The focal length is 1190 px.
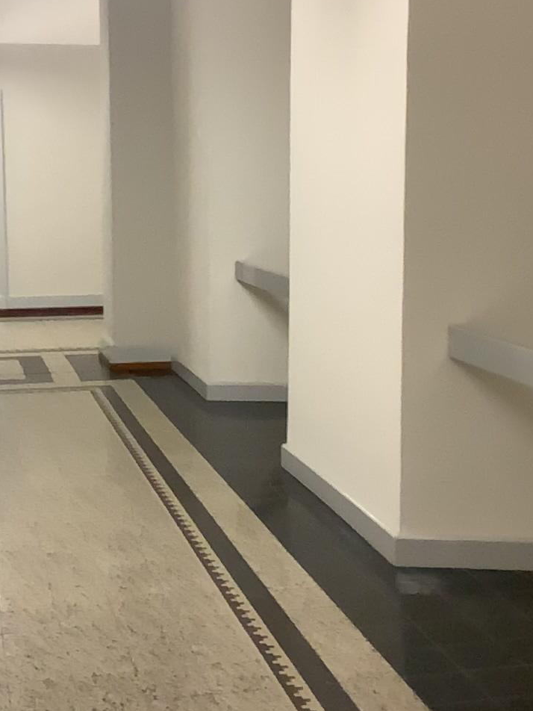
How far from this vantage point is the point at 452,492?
4.81 meters

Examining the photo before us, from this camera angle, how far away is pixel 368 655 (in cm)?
390

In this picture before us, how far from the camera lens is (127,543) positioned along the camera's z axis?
495 centimetres

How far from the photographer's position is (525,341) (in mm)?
4595

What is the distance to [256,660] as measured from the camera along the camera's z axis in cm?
386

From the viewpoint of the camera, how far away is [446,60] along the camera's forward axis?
4.51m

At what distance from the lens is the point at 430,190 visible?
4.61 metres
